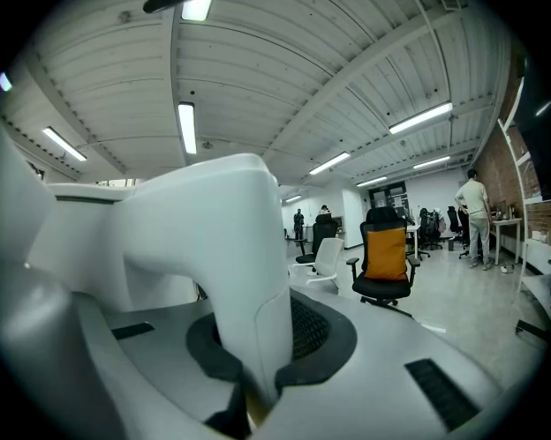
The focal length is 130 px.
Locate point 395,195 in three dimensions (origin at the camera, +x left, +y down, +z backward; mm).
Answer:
(-4398, -913, -3909)

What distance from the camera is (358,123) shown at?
6.624 feet

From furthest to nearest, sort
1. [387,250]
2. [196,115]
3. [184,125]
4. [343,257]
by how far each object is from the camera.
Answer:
[343,257] → [196,115] → [184,125] → [387,250]

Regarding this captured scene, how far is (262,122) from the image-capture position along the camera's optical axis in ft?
6.770

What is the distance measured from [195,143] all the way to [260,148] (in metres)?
1.427

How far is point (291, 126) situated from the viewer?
210.0 cm

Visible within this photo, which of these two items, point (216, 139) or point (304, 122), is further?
point (216, 139)

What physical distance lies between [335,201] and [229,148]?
12.424ft

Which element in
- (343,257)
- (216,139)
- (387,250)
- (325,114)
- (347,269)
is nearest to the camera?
(387,250)

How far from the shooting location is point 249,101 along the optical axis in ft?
5.226

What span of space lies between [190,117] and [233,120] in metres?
0.817

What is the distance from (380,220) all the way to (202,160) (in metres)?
3.786

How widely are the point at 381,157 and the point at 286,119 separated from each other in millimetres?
3119

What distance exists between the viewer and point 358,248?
4.460m

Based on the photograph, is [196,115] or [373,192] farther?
[373,192]

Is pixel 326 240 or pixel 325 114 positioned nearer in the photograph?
pixel 326 240

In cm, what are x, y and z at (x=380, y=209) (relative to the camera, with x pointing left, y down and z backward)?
(-114.1, -11.6, -123.9)

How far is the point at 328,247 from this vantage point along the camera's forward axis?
137.7 cm

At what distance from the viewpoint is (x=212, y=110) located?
1.634 m

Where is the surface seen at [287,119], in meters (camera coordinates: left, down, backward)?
(-0.212, -1.783, -2.034)

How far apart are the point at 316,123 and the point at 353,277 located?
257.2cm

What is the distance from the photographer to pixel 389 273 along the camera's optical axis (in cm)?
94.0

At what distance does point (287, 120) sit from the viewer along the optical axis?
2.062 metres
